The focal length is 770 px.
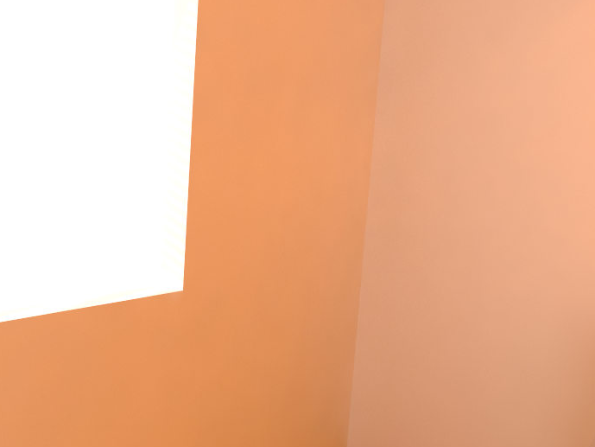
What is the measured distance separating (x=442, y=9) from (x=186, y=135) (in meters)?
1.31

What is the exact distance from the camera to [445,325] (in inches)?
125

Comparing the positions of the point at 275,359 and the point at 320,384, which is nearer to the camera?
the point at 275,359

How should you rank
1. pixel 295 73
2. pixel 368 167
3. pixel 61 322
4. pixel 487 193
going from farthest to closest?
1. pixel 368 167
2. pixel 487 193
3. pixel 295 73
4. pixel 61 322

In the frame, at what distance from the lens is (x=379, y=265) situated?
11.0 feet

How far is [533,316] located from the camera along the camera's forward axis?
2.96 m

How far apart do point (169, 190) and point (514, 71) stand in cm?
142

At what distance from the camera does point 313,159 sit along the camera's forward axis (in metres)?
2.97

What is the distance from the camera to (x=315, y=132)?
9.71 ft

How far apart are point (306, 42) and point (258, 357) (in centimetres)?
118

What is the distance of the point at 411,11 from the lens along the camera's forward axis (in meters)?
3.20

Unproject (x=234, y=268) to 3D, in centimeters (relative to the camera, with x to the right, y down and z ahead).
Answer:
(-22, 16, 266)

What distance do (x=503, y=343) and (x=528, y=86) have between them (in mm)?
1006

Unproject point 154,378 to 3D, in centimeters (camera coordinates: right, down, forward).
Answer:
(-45, 49, 240)

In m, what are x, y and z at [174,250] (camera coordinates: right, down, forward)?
(-0.40, 0.09, 2.47)

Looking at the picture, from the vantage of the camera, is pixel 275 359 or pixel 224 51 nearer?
pixel 224 51

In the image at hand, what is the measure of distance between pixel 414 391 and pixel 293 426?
560 millimetres

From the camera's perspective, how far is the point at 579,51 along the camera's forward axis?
9.23 ft

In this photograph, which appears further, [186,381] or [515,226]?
[515,226]

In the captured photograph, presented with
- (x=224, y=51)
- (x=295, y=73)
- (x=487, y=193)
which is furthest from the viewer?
(x=487, y=193)

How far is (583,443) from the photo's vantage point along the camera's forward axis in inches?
113

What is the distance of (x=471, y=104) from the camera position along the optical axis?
307cm

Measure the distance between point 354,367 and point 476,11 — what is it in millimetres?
1596
